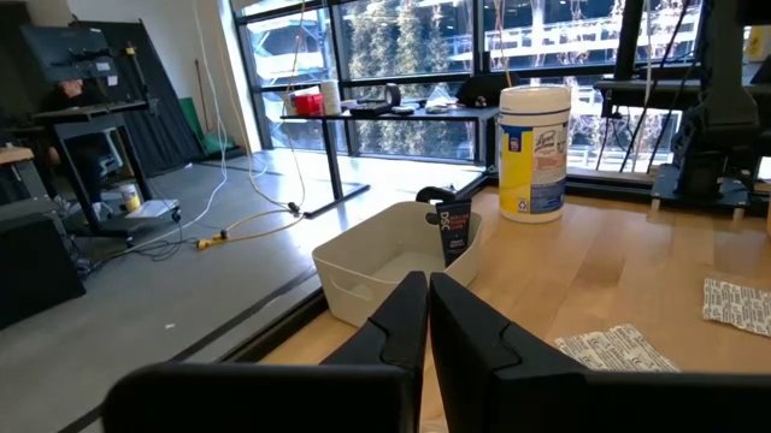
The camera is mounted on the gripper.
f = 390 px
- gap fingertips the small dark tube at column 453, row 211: 38.6 centimetres.
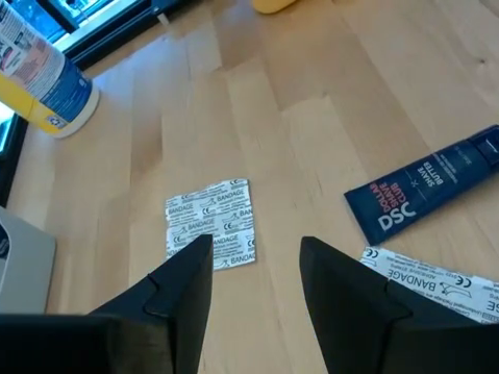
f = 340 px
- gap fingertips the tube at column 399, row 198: 16.2 centimetres.
